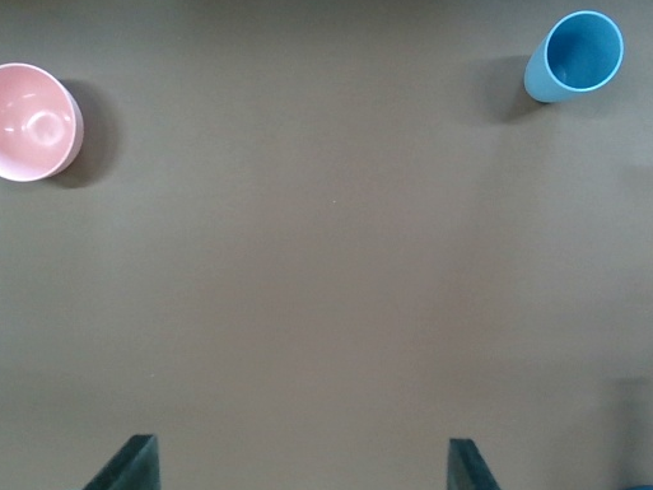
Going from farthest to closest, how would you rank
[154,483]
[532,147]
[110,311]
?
[110,311], [532,147], [154,483]

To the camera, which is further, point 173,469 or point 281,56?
point 173,469

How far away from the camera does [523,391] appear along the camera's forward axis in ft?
2.05

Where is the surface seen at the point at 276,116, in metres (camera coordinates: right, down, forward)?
(-0.061, -0.159, 0.624)

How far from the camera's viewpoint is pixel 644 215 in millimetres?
600

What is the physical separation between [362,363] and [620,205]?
38.1 cm

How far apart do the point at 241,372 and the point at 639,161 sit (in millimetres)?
571

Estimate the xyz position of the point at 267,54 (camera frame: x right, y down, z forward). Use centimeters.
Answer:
(-7.2, -23.5, 62.0)

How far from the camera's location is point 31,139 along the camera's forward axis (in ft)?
2.07

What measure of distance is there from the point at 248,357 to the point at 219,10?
437 mm

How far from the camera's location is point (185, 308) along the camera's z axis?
650 mm

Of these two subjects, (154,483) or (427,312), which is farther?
(427,312)

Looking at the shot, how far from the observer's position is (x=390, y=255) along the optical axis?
0.63 metres

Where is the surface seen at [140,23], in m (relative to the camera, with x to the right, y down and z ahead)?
(-0.230, -0.274, 0.628)

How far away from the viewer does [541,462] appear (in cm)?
63.1

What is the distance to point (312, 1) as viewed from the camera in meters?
0.61

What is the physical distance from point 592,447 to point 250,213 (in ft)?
1.79

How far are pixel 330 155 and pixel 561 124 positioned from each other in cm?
28.7

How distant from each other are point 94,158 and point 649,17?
0.70m

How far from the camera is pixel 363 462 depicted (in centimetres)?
64.8

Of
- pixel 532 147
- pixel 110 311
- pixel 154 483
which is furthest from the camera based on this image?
pixel 110 311

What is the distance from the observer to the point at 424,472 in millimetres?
643

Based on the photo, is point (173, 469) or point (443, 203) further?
point (173, 469)
